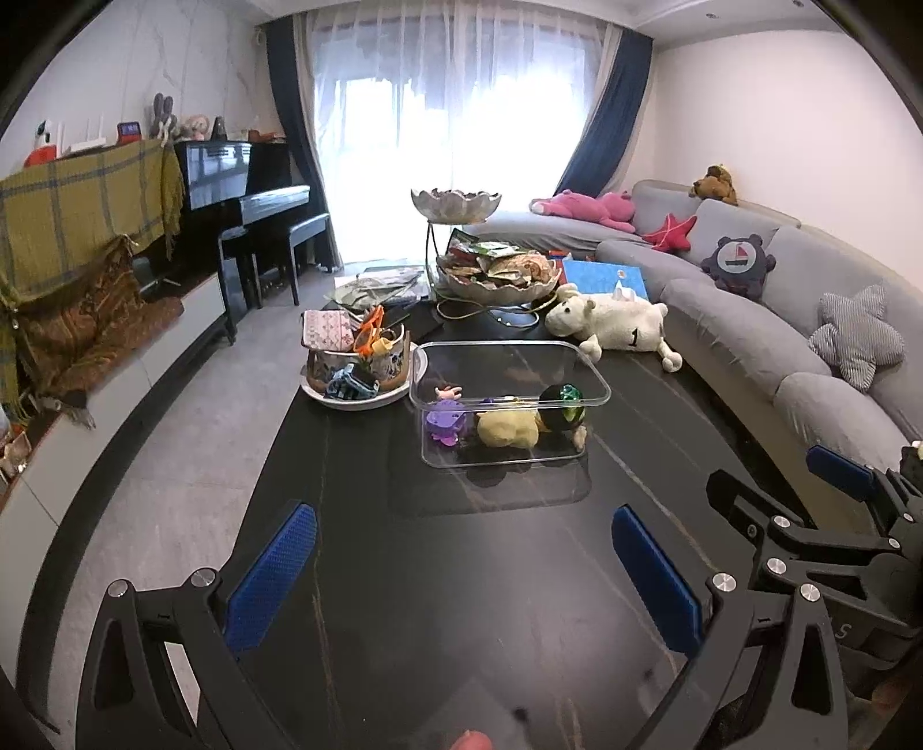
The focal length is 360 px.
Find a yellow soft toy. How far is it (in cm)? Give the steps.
Position in the image: (508, 430)
Edge pixels: (476, 428), (541, 428)
Span in the image = 541 - 476 = 65 px
Actual span ≈ 7.9 cm
Depth = focal length × actual span / span in the image = 360 × 7.9 / 65 = 43.8 cm
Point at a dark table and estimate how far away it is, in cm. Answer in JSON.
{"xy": [462, 577], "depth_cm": 30.6}
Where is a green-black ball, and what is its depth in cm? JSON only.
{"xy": [563, 404], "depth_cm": 37.2}
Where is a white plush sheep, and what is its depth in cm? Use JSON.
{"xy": [612, 323], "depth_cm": 65.1}
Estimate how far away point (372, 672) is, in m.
0.23
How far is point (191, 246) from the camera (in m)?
1.23
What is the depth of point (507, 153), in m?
2.26
